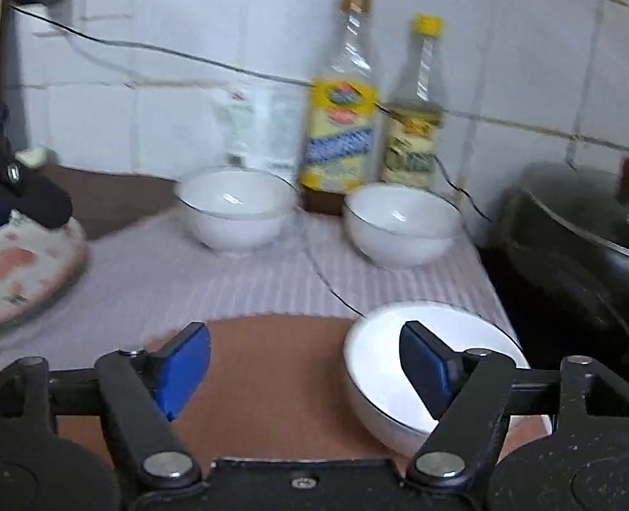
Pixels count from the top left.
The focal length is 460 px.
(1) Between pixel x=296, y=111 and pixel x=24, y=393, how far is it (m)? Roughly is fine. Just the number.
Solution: 0.52
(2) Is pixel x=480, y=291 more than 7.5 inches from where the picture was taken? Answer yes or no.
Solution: yes
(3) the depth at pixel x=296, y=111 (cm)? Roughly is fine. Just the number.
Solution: 55
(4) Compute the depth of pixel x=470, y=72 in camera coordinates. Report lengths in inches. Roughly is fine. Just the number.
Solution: 21
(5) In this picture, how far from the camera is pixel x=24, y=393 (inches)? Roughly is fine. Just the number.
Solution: 3
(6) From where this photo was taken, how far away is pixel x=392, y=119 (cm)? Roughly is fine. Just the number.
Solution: 51
